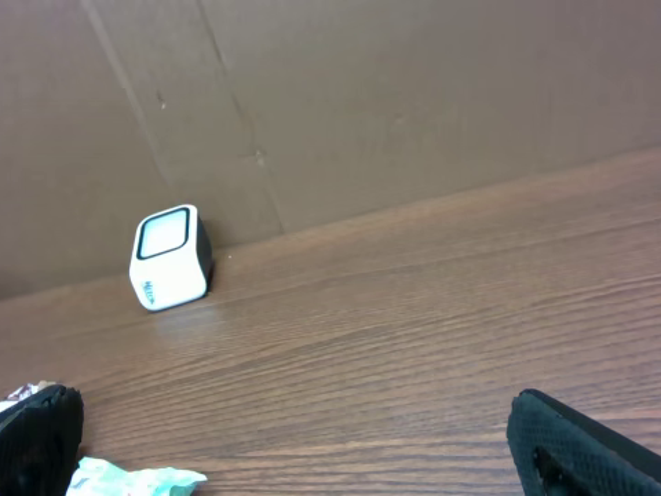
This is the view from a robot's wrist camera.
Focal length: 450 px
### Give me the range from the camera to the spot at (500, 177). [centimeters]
58.1 cm

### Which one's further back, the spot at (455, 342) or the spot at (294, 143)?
the spot at (294, 143)

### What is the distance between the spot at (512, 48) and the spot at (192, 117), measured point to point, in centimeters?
39.6 cm

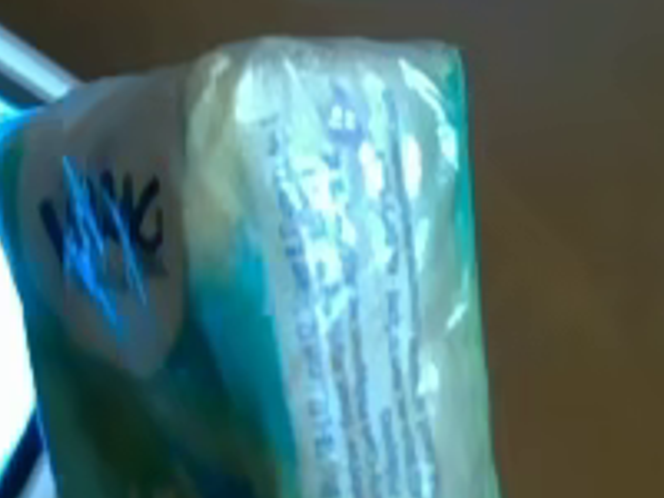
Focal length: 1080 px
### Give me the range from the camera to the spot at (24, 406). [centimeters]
19.2 cm

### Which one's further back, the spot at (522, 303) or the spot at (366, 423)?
the spot at (522, 303)

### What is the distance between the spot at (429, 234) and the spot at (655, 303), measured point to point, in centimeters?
18.7 cm

